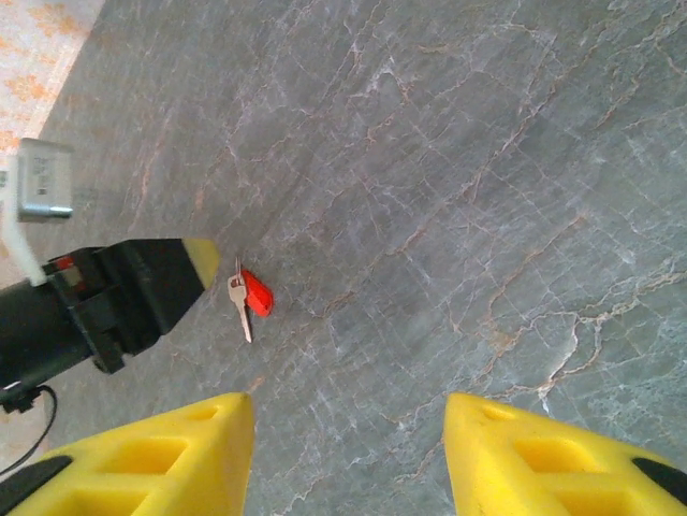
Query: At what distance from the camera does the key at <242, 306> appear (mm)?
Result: 328 millimeters
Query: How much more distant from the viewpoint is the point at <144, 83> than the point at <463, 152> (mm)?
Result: 237 millimeters
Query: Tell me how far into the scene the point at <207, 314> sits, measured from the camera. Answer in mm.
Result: 362 millimeters
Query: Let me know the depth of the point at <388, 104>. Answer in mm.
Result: 244 millimeters
